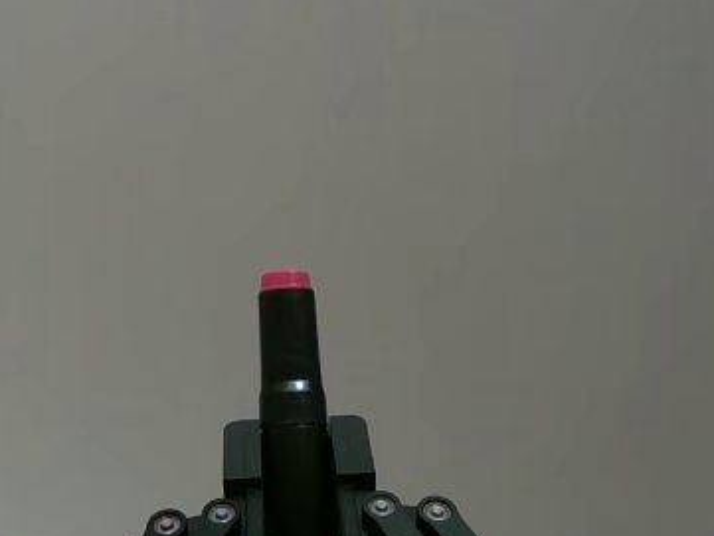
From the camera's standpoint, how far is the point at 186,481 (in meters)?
0.400

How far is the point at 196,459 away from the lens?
39.4 centimetres

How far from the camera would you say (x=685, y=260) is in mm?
322

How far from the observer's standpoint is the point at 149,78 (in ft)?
1.091

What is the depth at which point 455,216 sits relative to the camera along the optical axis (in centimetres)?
33.1

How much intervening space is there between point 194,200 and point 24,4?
11.8 cm

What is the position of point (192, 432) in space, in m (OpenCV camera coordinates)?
(-0.083, 0.082, 0.390)

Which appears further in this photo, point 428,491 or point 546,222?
point 428,491

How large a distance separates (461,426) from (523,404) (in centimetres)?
2.9

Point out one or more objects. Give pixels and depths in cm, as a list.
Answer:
- held pen (285, 355): 15.6 cm

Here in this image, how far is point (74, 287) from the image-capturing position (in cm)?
37.5

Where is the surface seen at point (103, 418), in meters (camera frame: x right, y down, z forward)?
(-0.131, 0.078, 0.397)

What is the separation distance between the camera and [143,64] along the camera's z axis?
0.331 metres

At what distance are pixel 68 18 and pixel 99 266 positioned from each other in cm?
11.7

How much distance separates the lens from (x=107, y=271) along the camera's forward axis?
0.368 meters

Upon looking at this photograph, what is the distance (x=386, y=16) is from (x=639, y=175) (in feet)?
0.383

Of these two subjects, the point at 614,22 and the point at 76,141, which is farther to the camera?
the point at 76,141

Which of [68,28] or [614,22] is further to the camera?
[68,28]
